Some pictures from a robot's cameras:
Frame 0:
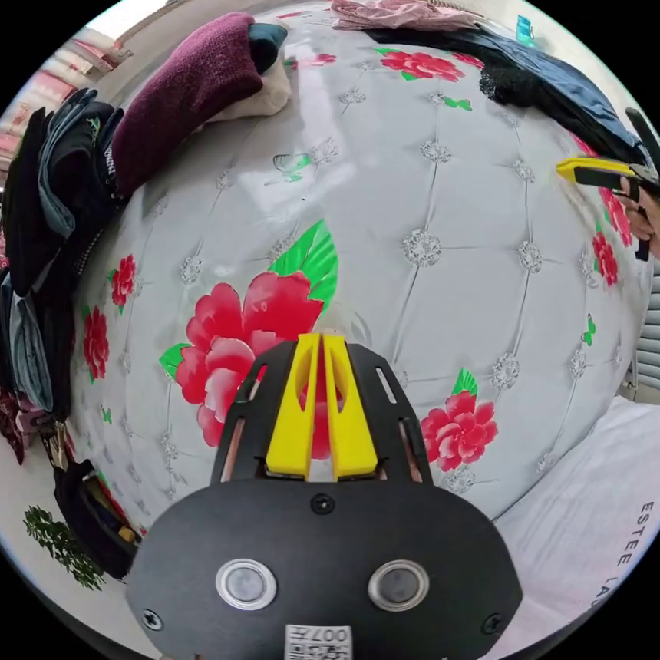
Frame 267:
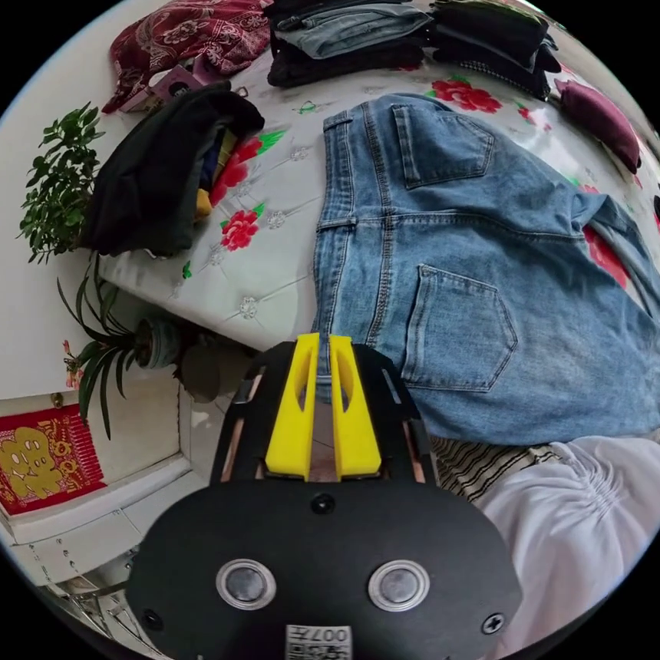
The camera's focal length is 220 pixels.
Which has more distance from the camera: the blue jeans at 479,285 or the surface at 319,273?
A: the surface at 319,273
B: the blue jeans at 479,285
A
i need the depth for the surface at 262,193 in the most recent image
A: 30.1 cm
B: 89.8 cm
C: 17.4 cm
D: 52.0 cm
A
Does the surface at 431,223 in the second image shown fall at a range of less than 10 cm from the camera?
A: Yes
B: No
B
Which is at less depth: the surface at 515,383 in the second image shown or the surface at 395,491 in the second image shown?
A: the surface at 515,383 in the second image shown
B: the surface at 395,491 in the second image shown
B
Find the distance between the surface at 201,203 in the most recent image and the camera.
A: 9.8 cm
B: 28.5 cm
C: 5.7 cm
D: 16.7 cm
B
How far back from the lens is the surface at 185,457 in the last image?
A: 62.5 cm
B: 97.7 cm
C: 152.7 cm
C
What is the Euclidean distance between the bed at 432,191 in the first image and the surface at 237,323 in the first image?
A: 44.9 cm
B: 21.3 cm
B
